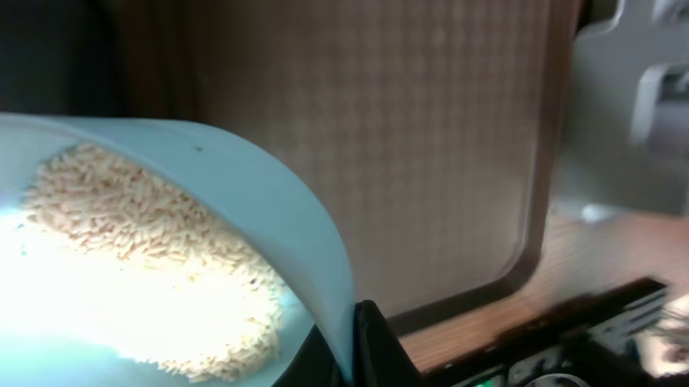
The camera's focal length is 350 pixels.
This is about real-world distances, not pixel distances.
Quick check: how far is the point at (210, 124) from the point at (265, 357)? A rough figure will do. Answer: roughly 13 centimetres
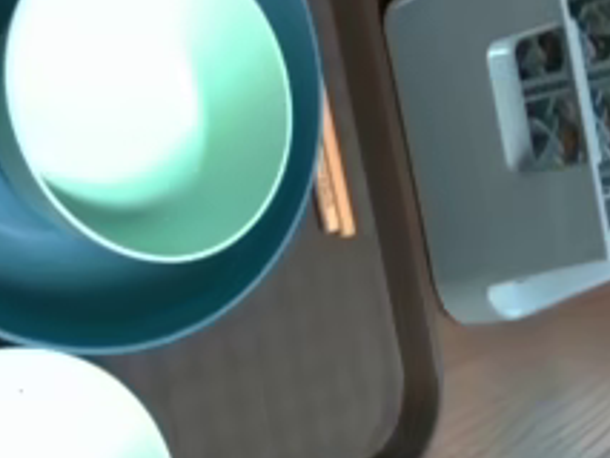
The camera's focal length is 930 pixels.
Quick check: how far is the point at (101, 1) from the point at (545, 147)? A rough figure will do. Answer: roughly 21 centimetres
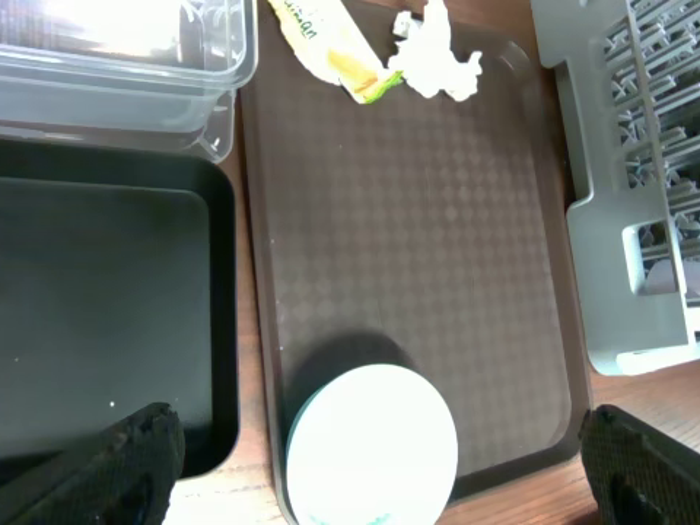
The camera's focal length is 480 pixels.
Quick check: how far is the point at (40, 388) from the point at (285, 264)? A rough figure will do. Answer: roughly 16 centimetres
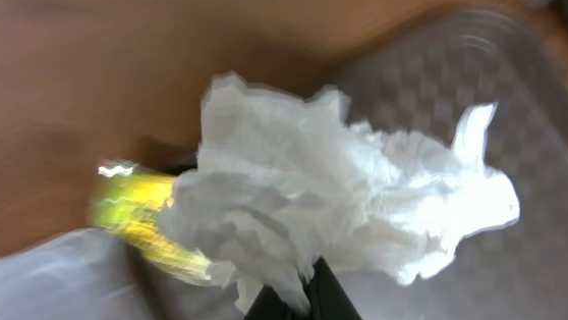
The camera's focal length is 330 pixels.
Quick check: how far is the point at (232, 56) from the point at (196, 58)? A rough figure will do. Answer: roughly 2 centimetres
